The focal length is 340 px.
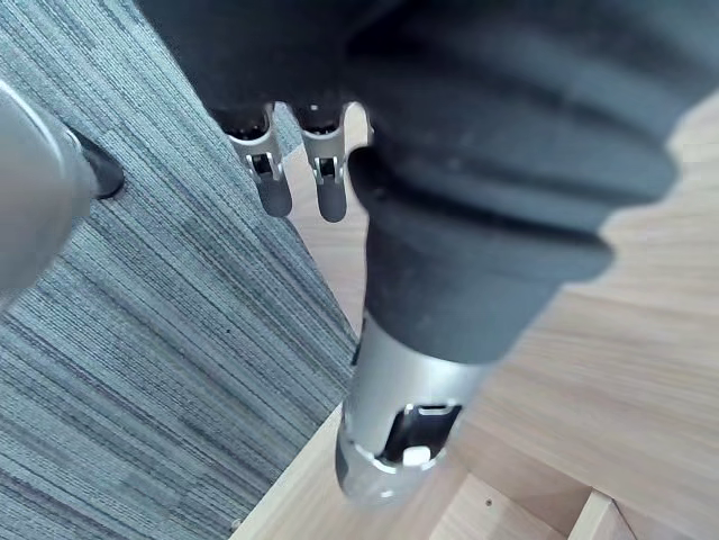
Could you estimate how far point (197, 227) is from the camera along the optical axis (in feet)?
1.767

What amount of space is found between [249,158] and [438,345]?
10.6 cm

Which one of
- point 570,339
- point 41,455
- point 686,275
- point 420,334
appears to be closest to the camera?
point 420,334

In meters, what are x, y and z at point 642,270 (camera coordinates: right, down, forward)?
(0.145, -0.005, 0.181)

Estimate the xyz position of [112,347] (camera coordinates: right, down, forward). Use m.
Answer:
(-0.370, 0.098, 0.491)

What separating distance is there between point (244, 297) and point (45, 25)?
0.443 m

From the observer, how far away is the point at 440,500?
0.741 meters

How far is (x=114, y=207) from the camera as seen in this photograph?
0.483 m

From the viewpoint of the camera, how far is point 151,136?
501 mm

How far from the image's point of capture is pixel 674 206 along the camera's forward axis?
155 millimetres

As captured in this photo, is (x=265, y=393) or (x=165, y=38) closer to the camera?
(x=165, y=38)

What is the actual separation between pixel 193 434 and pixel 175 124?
488mm

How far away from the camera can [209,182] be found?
21.46 inches

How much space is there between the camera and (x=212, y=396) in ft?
1.850

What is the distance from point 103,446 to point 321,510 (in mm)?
365

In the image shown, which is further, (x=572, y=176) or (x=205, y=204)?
(x=205, y=204)

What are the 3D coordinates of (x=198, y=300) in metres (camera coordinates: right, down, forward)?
(-0.274, 0.035, 0.545)

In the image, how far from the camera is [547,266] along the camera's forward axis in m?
0.047

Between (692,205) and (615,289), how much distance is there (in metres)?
0.062

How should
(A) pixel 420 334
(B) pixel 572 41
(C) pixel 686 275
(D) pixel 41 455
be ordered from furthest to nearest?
(D) pixel 41 455 → (C) pixel 686 275 → (A) pixel 420 334 → (B) pixel 572 41

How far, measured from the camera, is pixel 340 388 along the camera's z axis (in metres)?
0.688

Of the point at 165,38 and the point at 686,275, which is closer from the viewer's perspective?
the point at 165,38

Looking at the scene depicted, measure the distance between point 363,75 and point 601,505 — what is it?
43.7 cm
